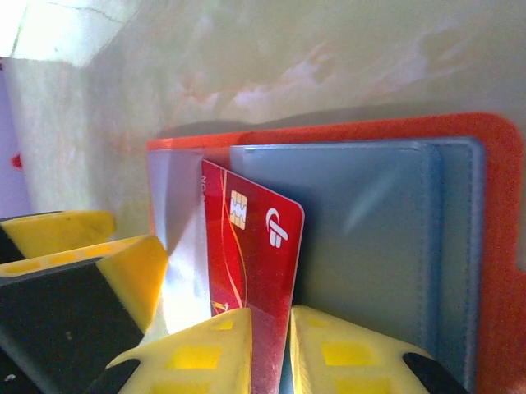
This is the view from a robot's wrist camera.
Would a 1 inch advance of the TCP along its approach vector fall short of the white logo seen at (278, 234)? Return JSON.
=> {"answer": false}
does the red credit card seen at (255, 225) fall within 2 inches of gripper tips
Return JSON.
=> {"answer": true}
does the gripper's pointing line pass within 2 inches of the white logo seen at (278, 234)
Return JSON.
=> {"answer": true}
